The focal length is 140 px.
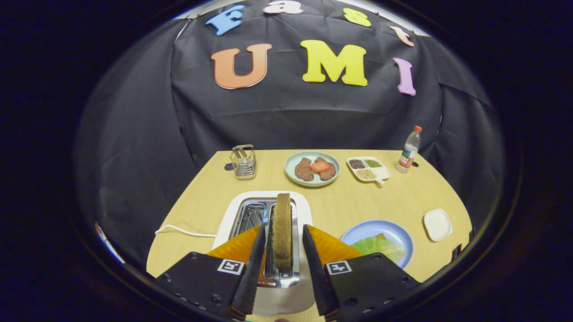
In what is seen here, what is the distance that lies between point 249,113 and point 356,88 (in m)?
0.592

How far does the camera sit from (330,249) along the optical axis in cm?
8.7

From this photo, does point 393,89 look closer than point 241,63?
No

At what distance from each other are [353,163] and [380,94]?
0.524 metres

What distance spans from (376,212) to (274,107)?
678 millimetres

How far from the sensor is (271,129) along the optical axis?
739 mm

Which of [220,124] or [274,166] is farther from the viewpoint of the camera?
[220,124]

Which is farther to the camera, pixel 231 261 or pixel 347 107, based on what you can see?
pixel 347 107

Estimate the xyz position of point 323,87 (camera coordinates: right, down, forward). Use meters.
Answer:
(0.169, -0.442, 0.620)

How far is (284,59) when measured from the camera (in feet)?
1.728

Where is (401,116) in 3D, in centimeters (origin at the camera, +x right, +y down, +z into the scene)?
(71.5, -35.3, 66.5)

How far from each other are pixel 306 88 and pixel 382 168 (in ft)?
1.811

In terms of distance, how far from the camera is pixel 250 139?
76.8cm

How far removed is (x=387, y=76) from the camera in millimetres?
522

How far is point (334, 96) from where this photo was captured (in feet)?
2.109

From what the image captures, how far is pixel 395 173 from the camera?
0.488 metres

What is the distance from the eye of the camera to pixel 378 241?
0.741 ft
